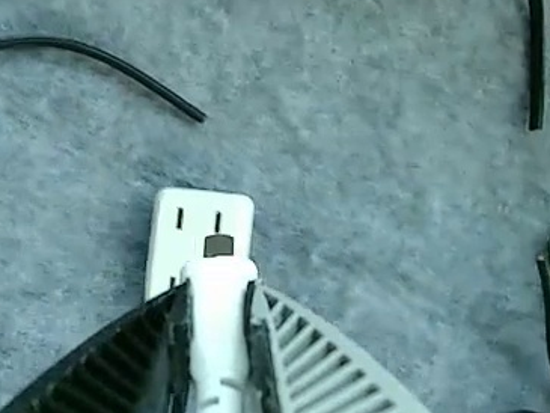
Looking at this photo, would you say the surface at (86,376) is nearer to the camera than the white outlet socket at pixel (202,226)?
yes

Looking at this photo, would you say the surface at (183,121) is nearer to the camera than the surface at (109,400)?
no

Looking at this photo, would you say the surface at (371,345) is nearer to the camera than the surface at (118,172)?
no

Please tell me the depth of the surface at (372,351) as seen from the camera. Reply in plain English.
Close to 25.9 centimetres.

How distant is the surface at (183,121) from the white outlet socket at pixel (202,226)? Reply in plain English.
3.9 centimetres

